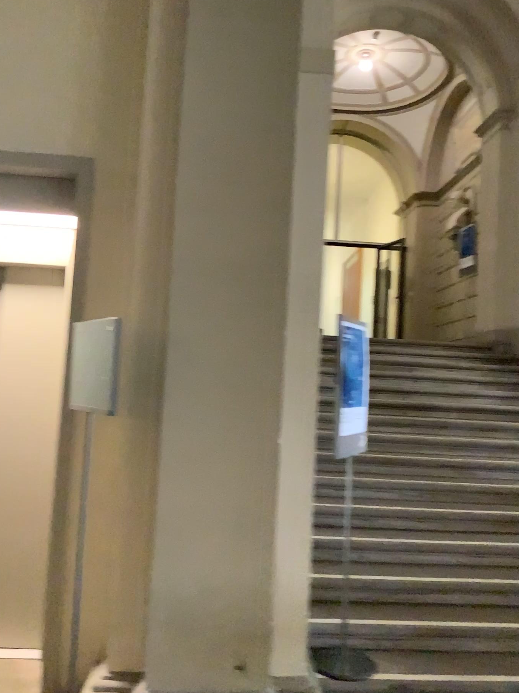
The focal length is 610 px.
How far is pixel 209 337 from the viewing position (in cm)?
272

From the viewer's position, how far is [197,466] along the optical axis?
2.69 metres

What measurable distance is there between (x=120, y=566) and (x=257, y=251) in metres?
1.57

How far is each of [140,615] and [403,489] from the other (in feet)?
8.68

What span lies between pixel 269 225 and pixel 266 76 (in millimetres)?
702

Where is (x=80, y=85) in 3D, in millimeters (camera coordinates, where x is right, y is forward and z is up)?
(-941, 3185, 1371)

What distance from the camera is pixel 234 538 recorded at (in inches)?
105

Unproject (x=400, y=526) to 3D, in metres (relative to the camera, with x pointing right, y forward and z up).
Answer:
(1.00, 4.34, -1.27)

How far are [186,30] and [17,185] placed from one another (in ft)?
3.92

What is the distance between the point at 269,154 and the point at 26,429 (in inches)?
83.1

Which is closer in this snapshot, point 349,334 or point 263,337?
point 263,337

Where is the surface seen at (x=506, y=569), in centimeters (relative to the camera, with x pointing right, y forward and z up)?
(162, 401, -146)

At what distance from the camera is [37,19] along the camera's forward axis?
3189 mm

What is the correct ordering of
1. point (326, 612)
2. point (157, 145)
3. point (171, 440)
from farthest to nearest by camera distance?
point (326, 612)
point (157, 145)
point (171, 440)

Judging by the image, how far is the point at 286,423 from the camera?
2762 millimetres

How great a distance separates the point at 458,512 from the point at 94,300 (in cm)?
309

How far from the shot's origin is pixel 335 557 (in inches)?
152

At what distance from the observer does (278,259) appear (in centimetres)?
275

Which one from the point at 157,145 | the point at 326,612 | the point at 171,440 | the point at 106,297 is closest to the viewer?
the point at 171,440

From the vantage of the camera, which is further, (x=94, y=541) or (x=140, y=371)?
(x=94, y=541)

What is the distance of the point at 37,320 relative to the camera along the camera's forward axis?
11.8 ft

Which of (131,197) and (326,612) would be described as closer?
(131,197)

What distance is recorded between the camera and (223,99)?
2.79 m
